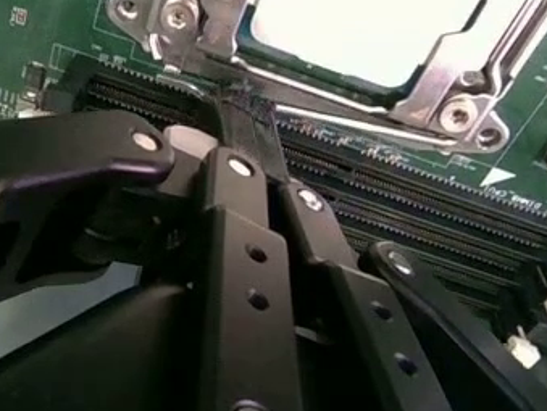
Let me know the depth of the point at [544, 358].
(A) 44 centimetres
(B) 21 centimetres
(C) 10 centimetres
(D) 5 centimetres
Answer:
(B)
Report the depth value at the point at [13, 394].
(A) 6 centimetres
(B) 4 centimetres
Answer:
(A)
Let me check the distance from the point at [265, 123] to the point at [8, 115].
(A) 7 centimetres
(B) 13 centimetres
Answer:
(A)
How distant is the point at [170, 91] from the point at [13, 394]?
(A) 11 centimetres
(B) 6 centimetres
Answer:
(A)
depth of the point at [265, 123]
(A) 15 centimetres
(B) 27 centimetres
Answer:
(A)
